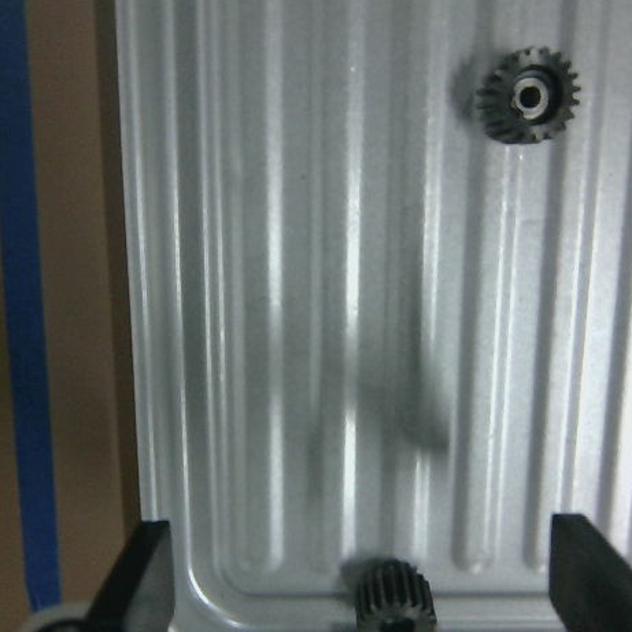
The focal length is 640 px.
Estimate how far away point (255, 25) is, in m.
0.153
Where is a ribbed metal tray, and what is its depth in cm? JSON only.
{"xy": [421, 336], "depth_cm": 16.8}
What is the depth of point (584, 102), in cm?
15.7
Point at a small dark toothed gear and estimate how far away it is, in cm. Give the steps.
Pixel: (528, 100)
Endpoints: (514, 52), (542, 141)
Size in pixels = sqrt((542 - 514)**2 + (141 - 52)**2) = 93 px
Real size ~ 2.2 cm
Depth = focal length * real size / size in pixels = 640 * 2.2 / 93 = 15.1 cm
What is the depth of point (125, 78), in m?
0.155
